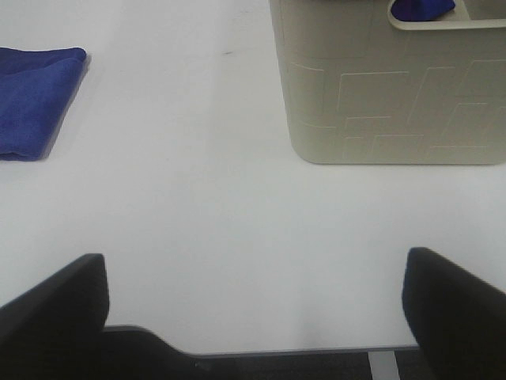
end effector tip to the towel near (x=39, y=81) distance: 44.5 cm
